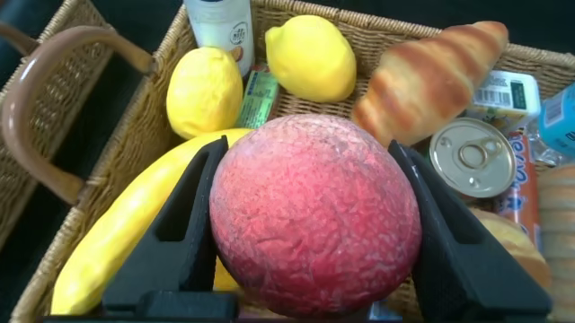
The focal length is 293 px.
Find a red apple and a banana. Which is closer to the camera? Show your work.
Red apple: at (314, 206), depth ≈ 7.8 cm
Banana: at (126, 228), depth ≈ 18.3 cm
Depths: 7.8 < 18.3
Closer: red apple
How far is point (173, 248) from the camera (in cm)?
8.1
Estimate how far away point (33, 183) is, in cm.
25.7
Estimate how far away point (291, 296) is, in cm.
7.9
